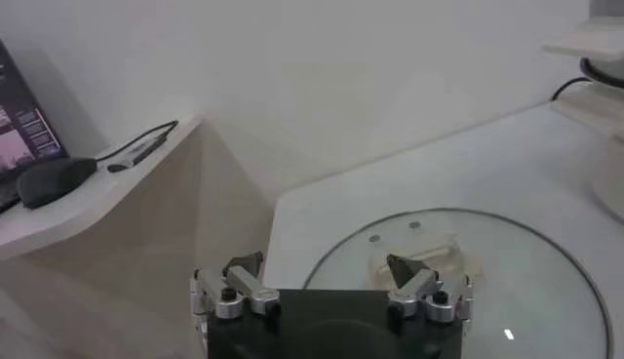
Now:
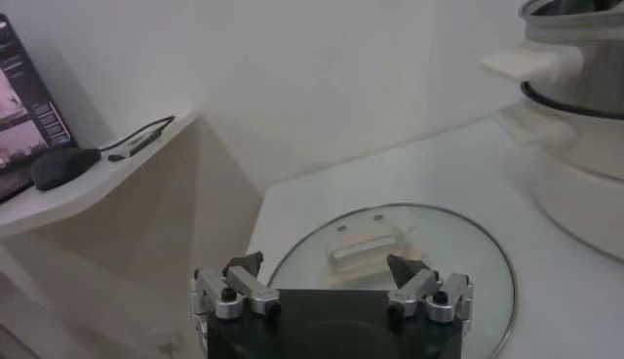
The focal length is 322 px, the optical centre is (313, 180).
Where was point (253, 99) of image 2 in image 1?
[262, 100]
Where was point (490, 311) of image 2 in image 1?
[579, 332]
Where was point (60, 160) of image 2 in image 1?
[52, 172]
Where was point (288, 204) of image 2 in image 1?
[305, 213]
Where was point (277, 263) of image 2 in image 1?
[306, 279]
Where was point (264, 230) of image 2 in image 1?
[282, 243]
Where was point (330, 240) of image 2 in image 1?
[362, 252]
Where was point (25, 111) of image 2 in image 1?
[8, 120]
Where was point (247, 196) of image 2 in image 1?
[255, 206]
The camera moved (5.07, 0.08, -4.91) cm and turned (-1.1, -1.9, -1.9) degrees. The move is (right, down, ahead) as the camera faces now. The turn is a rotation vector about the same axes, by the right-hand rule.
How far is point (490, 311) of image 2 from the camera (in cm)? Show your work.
In image 1: (579, 332)
Lens distortion: small
With the camera's turn undone = (579, 332) rotated by (1.1, 1.9, 1.9) degrees = (590, 338)
Parallax in x = 590 - 490 = 100 px
Pixels from centre = 590 - 313 = 277 px
Depth = (focal length * move right - pixels from centre * move ahead) / parallax = (322 * 5.07 - 277 * (-4.91)) / 100 = (1632.54 - (-1360.07)) / 100 = 2992.61 / 100 = 29.9 cm
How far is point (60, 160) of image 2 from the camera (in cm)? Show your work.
In image 1: (52, 172)
Lens distortion: small
With the camera's turn undone = (52, 172) rotated by (1.1, 1.9, 1.9) degrees = (70, 158)
Parallax in x = 70 - 60 = 10 px
Pixels from centre = 70 - 313 = -243 px
Depth = (focal length * move right - pixels from centre * move ahead) / parallax = (322 * 5.07 - (-243) * (-4.91)) / 10 = (1632.54 - 1193.13) / 10 = 439.41 / 10 = 43.9 cm
